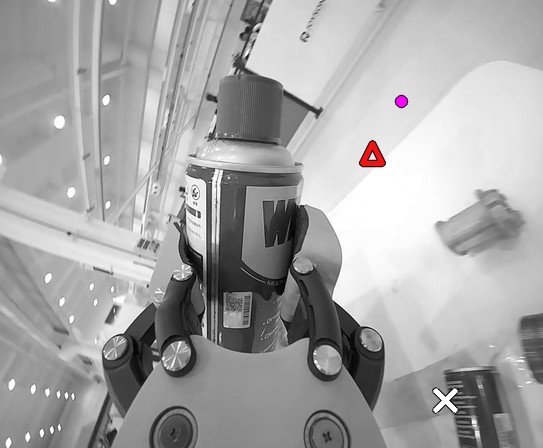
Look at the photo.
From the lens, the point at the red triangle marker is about one hundred forty-eight centimetres away.
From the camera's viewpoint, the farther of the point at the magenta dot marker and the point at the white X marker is the point at the magenta dot marker.
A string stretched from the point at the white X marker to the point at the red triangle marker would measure one hundred fifty-three centimetres.
